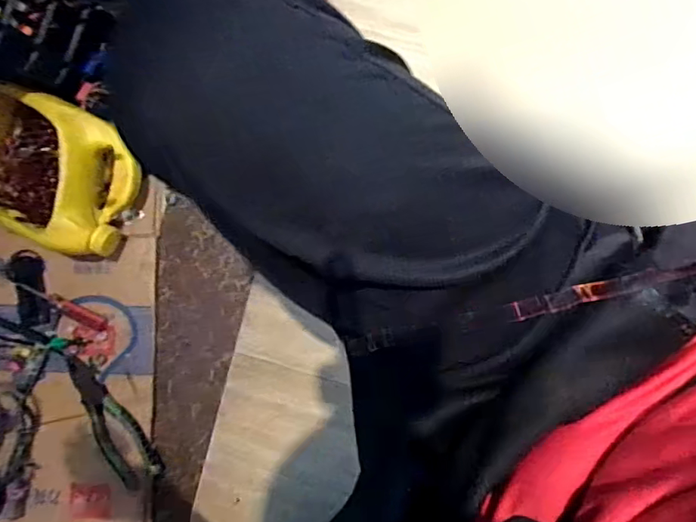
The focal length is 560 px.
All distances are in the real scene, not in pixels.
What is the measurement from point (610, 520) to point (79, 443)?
710 mm

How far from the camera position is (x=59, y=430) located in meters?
0.756

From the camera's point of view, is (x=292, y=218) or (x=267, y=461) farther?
(x=267, y=461)

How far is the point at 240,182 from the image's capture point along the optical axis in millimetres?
289

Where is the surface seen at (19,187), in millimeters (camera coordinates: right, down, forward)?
(-478, -107, 827)

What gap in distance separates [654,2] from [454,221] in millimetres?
891

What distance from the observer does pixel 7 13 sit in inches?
25.91

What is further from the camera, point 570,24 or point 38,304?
point 570,24

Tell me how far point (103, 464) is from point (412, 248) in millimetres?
653

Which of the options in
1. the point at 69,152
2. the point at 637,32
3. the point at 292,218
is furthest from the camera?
the point at 637,32

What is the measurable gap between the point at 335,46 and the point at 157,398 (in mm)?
602

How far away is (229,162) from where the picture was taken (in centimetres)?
28.6

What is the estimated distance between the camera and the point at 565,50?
95.7cm

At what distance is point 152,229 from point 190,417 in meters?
0.261

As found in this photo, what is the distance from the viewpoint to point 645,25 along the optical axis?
0.951m

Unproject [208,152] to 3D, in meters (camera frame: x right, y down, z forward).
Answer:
(-0.070, -0.055, 0.282)

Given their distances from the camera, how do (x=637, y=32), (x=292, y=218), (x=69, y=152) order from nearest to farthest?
(x=292, y=218) → (x=69, y=152) → (x=637, y=32)

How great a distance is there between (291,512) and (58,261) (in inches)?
18.57

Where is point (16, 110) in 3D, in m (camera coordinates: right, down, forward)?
(-0.477, -0.217, 0.816)

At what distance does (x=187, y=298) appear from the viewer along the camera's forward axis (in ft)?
2.586

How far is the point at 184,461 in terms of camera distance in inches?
29.36

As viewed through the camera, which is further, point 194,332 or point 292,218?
point 194,332

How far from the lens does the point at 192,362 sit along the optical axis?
0.767m
